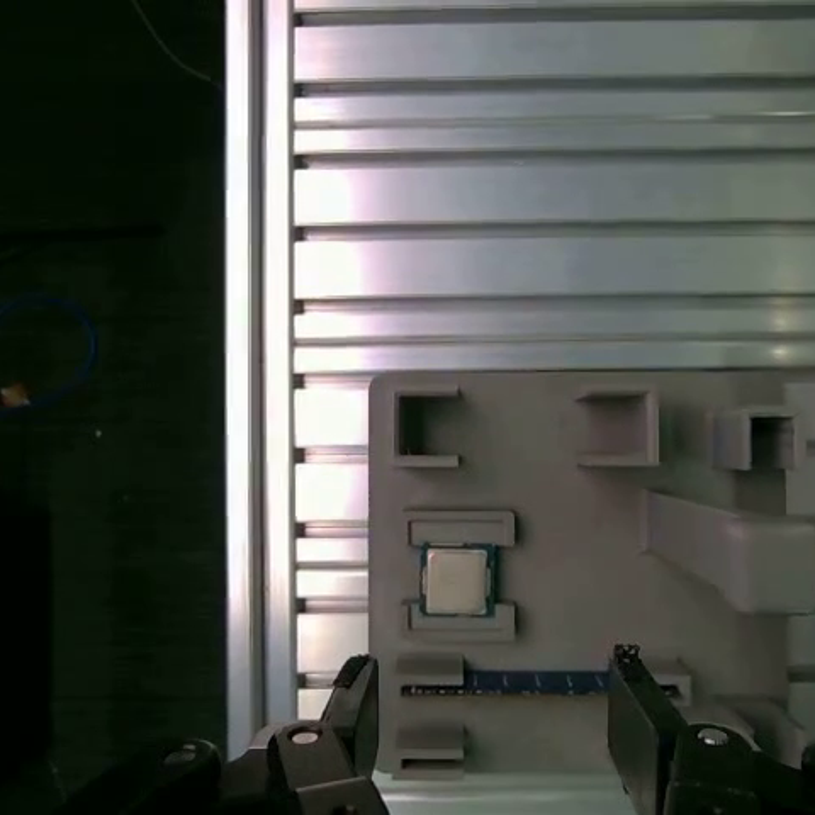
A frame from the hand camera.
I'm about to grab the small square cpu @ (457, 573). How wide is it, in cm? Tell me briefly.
For the small square cpu @ (457, 573), the width is 3.7 cm.
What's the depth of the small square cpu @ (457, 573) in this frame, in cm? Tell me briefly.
Relative to the camera, the small square cpu @ (457, 573) sits at a depth of 33.6 cm.
